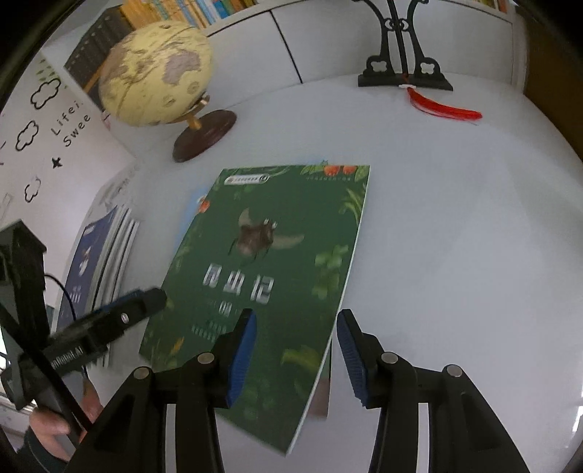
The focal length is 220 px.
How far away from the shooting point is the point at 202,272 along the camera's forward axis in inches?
7.18

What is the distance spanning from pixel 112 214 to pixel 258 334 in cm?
29.4

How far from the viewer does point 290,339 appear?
0.441ft

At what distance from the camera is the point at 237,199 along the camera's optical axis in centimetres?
20.7

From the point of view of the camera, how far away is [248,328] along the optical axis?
100 mm

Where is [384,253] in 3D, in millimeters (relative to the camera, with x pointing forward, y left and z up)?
(150, -64, 3)

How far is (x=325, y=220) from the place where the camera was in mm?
163

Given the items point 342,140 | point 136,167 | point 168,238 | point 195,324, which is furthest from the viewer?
point 136,167

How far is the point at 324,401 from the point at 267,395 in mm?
36

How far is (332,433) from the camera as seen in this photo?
0.108 m

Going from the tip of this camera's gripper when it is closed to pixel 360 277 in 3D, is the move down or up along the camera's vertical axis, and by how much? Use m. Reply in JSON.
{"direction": "up", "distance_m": 0.023}

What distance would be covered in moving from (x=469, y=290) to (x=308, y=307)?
113mm

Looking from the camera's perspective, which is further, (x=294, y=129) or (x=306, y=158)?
(x=294, y=129)

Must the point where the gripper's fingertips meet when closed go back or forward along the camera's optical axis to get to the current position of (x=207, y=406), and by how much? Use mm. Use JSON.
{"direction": "back", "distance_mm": 78}

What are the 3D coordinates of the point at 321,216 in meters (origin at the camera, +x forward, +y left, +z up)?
(0.166, -0.020, 0.031)

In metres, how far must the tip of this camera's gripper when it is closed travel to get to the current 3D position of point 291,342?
0.017

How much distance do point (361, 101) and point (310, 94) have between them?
0.317ft

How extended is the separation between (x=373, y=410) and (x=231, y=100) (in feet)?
1.710

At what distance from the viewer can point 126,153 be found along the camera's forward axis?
1.516ft

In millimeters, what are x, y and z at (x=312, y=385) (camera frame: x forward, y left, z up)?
(118, -11, -76)

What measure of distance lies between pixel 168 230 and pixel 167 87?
0.633 feet

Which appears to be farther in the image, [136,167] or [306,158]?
[136,167]

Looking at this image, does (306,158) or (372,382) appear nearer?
(372,382)

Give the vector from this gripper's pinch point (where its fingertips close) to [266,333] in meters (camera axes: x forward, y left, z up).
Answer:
(0.012, 0.020, -0.014)

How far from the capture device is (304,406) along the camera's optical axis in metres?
0.113

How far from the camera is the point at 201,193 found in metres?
0.244

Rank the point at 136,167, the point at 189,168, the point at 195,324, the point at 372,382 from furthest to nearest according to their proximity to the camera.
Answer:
the point at 136,167, the point at 189,168, the point at 195,324, the point at 372,382
